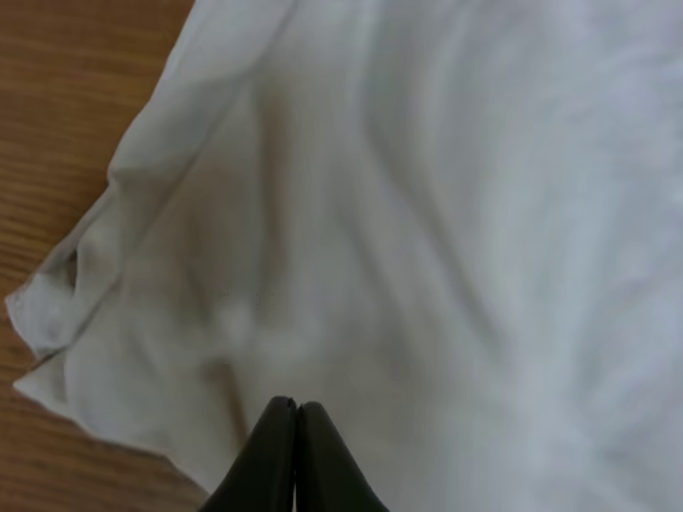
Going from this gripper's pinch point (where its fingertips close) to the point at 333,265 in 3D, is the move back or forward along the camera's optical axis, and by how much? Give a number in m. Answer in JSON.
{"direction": "forward", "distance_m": 0.082}

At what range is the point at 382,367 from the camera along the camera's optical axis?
0.177m

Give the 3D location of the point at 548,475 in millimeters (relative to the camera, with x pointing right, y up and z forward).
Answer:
(77, -82, 178)

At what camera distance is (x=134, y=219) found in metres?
0.177

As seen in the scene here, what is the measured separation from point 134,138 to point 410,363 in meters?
0.139

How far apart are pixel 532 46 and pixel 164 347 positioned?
0.591 feet

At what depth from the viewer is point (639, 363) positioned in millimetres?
177

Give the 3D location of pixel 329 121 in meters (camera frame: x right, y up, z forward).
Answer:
(-0.005, 0.051, 0.176)

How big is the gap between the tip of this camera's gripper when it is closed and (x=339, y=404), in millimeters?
87

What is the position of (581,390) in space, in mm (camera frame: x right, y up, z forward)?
(88, -50, 177)

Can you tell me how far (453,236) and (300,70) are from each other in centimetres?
8.5

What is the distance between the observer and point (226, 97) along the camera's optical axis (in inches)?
6.92

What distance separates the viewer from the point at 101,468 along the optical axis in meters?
0.179

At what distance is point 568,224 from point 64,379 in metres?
0.205

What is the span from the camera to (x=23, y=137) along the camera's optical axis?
0.578 feet

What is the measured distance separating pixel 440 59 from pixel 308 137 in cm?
5.7

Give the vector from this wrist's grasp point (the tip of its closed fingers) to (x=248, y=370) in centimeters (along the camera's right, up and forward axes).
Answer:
(-2.7, -1.1, 8.3)

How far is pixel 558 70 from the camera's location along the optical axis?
17.5 centimetres

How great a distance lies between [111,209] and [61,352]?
62mm

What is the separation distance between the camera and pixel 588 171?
17.6 centimetres

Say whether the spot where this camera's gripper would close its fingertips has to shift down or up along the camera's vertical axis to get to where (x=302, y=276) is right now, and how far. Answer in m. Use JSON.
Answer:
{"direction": "up", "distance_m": 0.026}

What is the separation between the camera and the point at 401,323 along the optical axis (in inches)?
6.97
